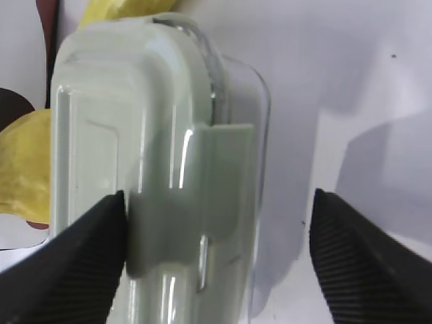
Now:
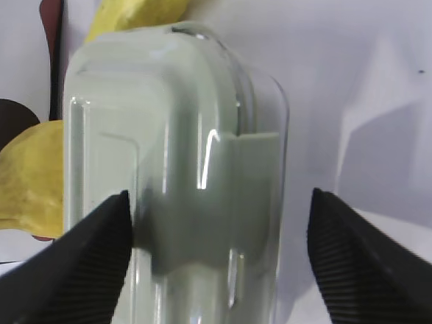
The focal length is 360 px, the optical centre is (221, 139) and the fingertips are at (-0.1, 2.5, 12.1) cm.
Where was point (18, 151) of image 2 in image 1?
[11, 137]
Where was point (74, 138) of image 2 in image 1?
[61, 126]
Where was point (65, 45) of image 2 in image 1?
[60, 34]
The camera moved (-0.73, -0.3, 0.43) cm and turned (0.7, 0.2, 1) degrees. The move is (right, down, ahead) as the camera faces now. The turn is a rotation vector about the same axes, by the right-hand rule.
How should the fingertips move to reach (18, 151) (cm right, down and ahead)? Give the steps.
Same point in image 1: (11, 137)
Lens distortion: small
Corrected for the turn = (11, 137) rotated by (-0.7, -0.2, -1) degrees = (9, 145)
Shift in x = 9 - 18 = -9 px, too small to triangulate
Depth: about 20.7 cm
Right of the camera = (x - centre x) * depth / focal length = (18 - 221) * 20.7 / 360 = -11.7 cm
Down from the camera = (y - centre y) * depth / focal length = (151 - 139) * 20.7 / 360 = 0.7 cm
From the fingertips = (right, down, depth) - fingertips = (-11.7, 0.7, 20.7) - (-0.1, 2.5, 12.1) = (-11.6, -1.8, 8.6) cm
Between the fingers? no
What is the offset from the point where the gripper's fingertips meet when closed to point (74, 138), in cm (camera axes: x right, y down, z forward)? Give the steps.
Same point in image 1: (61, 126)
Lens distortion: small
Corrected for the turn = (61, 126) rotated by (-0.7, -0.2, -1) degrees = (59, 133)
Shift in x = 59 - 74 = -15 px
Pixels from centre = 59 - 221 = -162 px
Depth = (focal length * move right - pixels from centre * move ahead) / shift = (360 * (-0.73) - (-162) * 0.43) / (-15) = (-262.8 - (-69.66)) / (-15) = -193.14 / (-15) = 12.9 cm
Right of the camera = (x - centre x) * depth / focal length = (74 - 221) * 12.9 / 360 = -5.3 cm
Down from the camera = (y - centre y) * depth / focal length = (138 - 139) * 12.9 / 360 = 0.0 cm
From the fingertips = (right, down, depth) - fingertips = (-5.3, 0.0, 12.9) - (-0.1, 2.5, 12.1) = (-5.2, -2.5, 0.8) cm
Between the fingers? no
